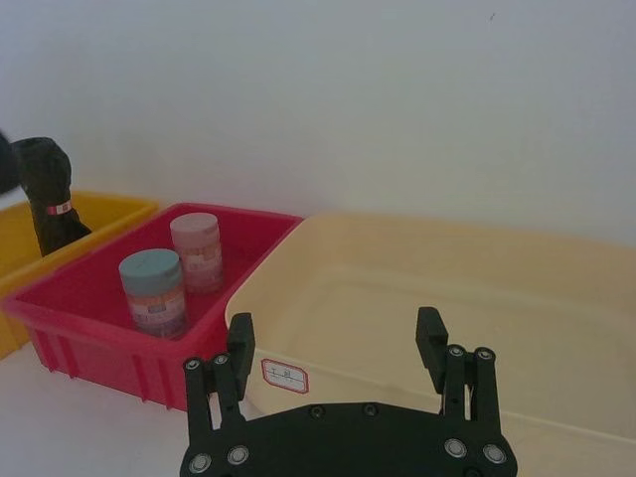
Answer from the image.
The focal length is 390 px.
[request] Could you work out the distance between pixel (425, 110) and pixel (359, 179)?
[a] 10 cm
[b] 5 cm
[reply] a
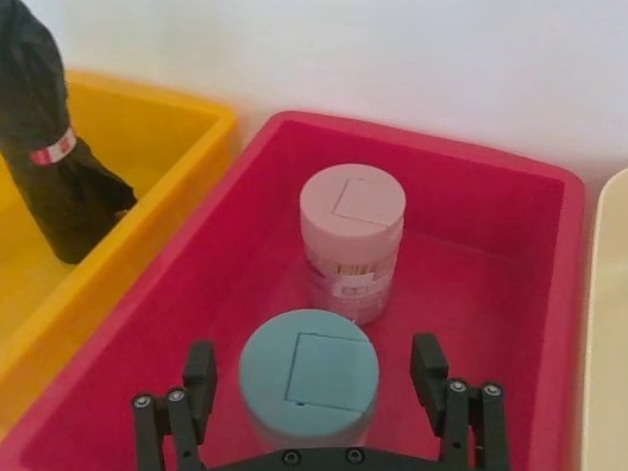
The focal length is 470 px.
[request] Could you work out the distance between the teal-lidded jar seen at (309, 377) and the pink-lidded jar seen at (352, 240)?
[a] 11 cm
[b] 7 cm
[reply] b
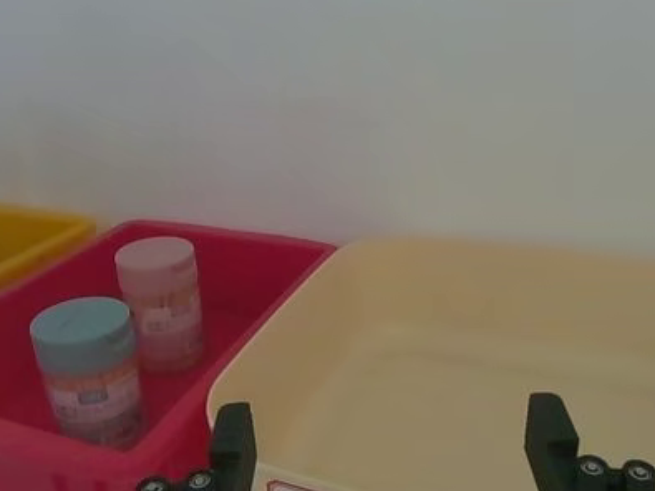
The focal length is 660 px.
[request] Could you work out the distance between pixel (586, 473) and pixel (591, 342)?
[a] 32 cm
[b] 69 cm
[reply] a
